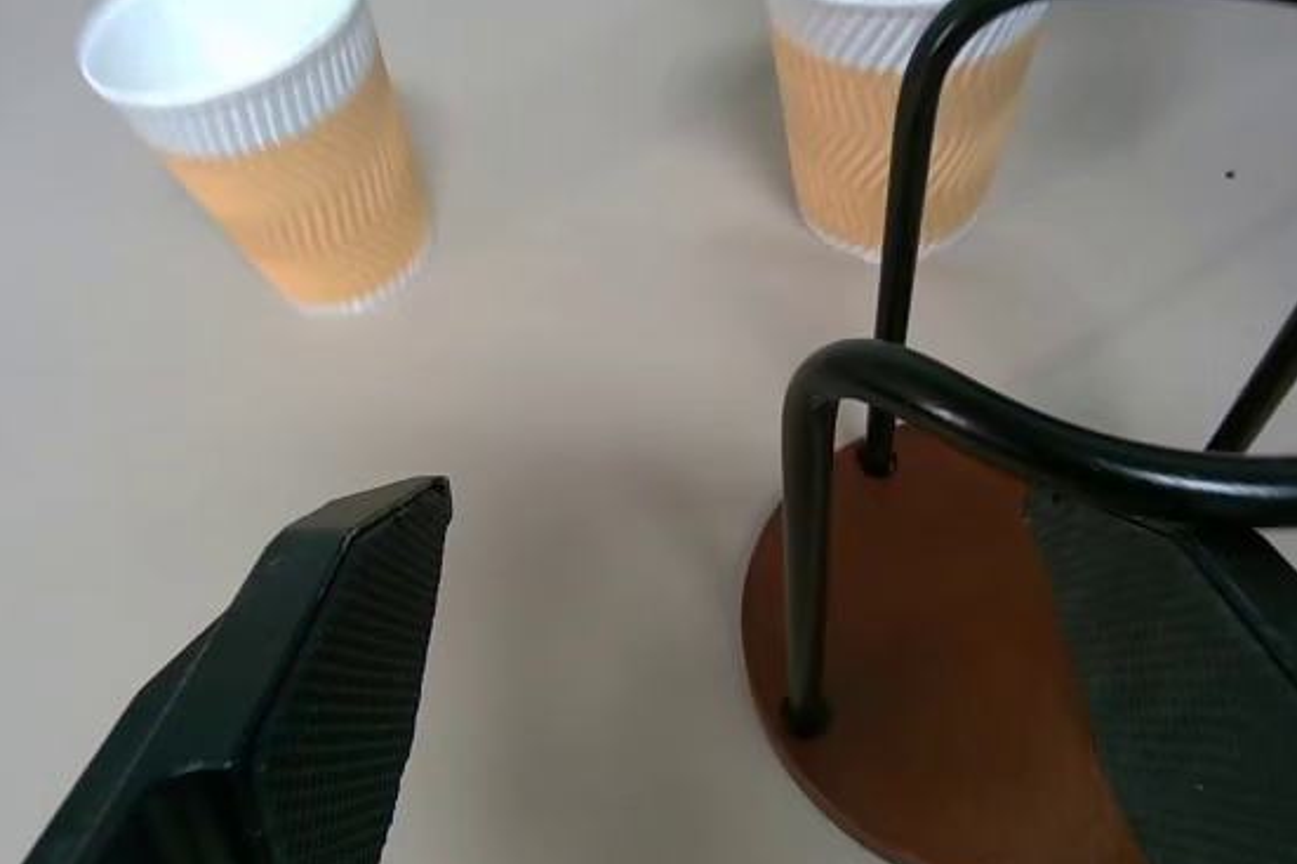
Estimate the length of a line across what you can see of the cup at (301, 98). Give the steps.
Physical span ≈ 6.4 cm
Edge pixels: (194, 195), (374, 33)
Apparent span = √((374 − 194)² + (195 − 33)²) = 242 px
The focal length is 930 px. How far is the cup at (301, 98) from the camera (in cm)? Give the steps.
Distance from the camera = focal length × physical span ÷ apparent span = 930 × 6.4 ÷ 242 = 24.6 cm
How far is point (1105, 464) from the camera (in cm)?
7.3
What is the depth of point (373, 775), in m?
0.08
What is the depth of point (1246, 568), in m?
0.07
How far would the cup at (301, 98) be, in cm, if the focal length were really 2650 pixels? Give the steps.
Distance from the camera = focal length × physical span ÷ apparent span = 2650 × 6.4 ÷ 242 = 70.1 cm
